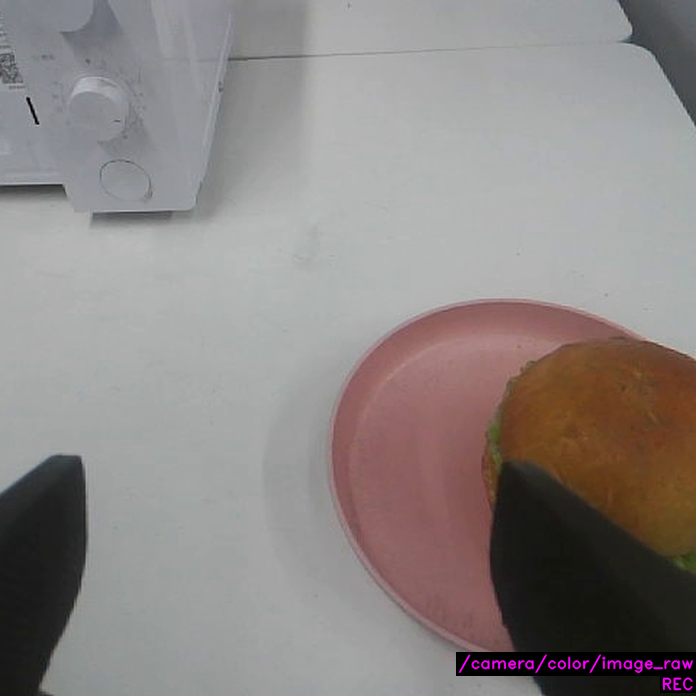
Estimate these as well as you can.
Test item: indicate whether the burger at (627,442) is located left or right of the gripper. Right
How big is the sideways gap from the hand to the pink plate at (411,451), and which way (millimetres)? 68 millimeters right
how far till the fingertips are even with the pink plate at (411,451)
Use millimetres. 240 millimeters
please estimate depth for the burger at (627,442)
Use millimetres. 277 millimeters
